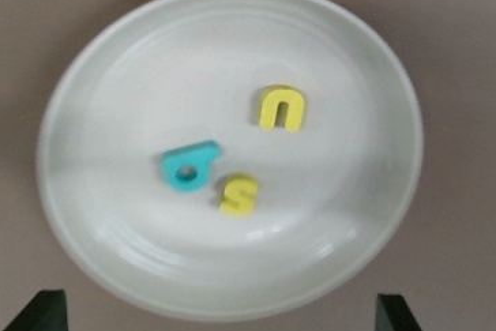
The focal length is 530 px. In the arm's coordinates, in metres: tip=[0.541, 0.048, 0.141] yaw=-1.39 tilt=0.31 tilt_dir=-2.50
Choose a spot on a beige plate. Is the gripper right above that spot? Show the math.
Beige plate: at (108, 71)
Spot straight below the gripper: (203, 131)
Error right in the image ≈ -0.046 m
Error up in the image ≈ 0.039 m
Image right, in the arm's axes = (cos(yaw), sin(yaw)) = (cos(-1.39), sin(-1.39)) = (0.180, -0.984)
Image up, in the arm's axes = (-sin(yaw), cos(yaw)) = (0.984, 0.180)
Move = error right × image right + error up × image up = -0.046 × (0.180, -0.984) + 0.039 × (0.984, 0.180) = (0.030, 0.052) m
Target = tip + move = (0.541, 0.048) + (0.030, 0.052) = (0.571, 0.100) m
Distance to move = √(0.030² + 0.052²) = 0.060 m
Lined up (within 0.02 m)? 0.060 ≥ 0.02, so no
